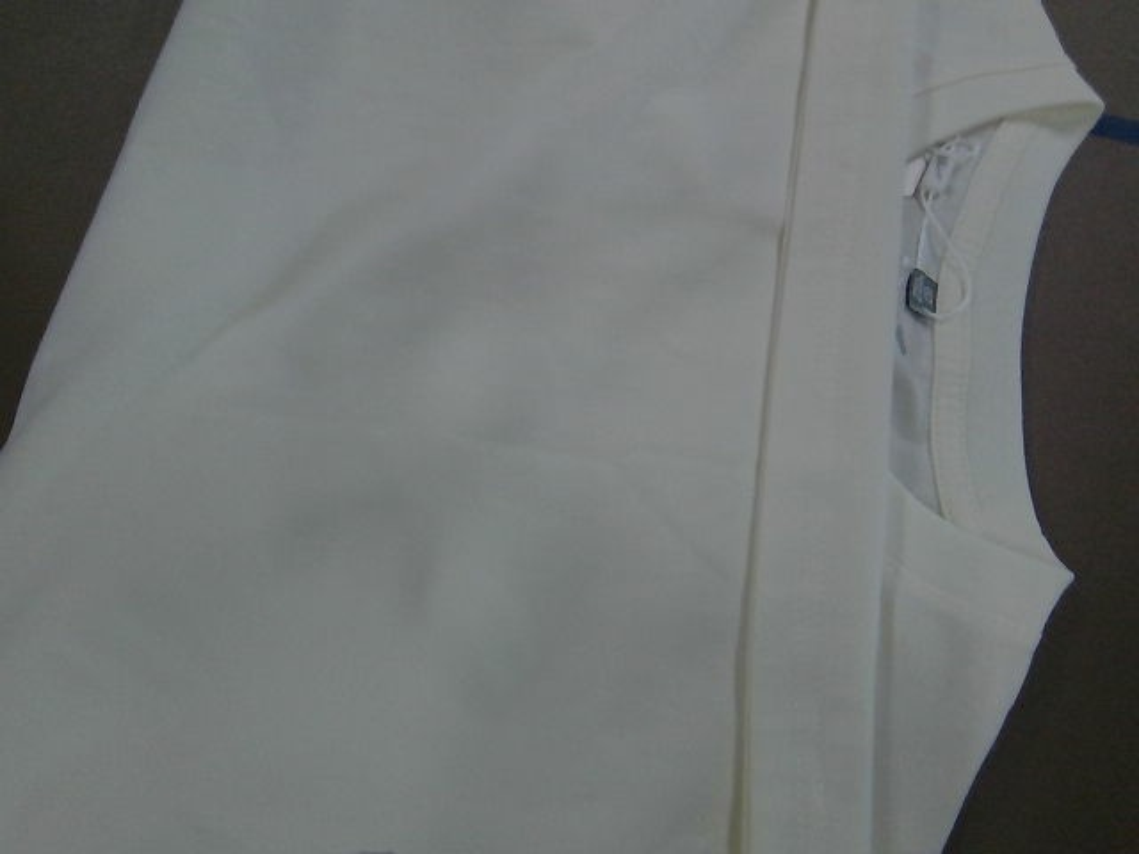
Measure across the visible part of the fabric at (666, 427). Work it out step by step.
Actual span ≈ 32.3 cm
Edge pixels: (15, 427), (1018, 427)
Apparent span = 1018 − 15 = 1003 px
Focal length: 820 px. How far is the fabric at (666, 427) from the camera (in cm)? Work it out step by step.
Depth = focal length × actual span ÷ apparent span = 820 × 32.3 ÷ 1003 = 26.4 cm
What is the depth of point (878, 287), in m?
0.275
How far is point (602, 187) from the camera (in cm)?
28.6
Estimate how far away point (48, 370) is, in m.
0.272
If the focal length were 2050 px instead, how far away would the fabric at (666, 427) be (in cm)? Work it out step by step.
Depth = focal length × actual span ÷ apparent span = 2050 × 32.3 ÷ 1003 = 66.0 cm
